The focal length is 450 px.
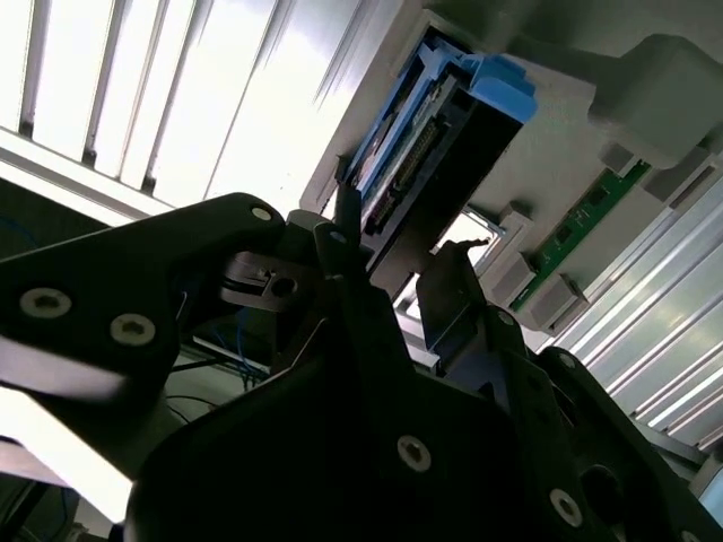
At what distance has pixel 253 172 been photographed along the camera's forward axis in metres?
0.29

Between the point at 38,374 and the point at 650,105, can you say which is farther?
the point at 650,105

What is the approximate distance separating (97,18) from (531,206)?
0.28 m

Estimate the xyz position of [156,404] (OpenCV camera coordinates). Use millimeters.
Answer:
(-31, 21, 68)

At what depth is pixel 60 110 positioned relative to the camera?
274 millimetres

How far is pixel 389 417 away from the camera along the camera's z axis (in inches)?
2.67

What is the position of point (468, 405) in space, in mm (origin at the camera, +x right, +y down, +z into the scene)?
(20, 26, 84)

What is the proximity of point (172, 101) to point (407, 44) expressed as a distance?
0.480 feet

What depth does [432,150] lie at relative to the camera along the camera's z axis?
4.93 inches

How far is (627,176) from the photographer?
0.25 m

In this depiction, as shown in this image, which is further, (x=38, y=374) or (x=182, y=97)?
(x=182, y=97)

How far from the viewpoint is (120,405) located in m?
0.06

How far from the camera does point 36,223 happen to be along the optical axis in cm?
124.2

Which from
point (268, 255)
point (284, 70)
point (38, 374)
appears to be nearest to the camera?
point (38, 374)

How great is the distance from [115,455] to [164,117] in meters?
0.26

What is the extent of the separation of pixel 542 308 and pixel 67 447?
0.30m

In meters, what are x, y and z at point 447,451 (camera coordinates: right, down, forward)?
(0.014, 0.029, 0.071)

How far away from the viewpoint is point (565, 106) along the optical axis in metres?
0.25

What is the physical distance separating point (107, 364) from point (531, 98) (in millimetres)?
104

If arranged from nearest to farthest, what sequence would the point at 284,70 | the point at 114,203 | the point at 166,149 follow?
1. the point at 284,70
2. the point at 166,149
3. the point at 114,203

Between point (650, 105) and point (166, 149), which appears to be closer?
point (650, 105)

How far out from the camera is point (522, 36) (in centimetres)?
23.8

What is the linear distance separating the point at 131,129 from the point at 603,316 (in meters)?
0.36
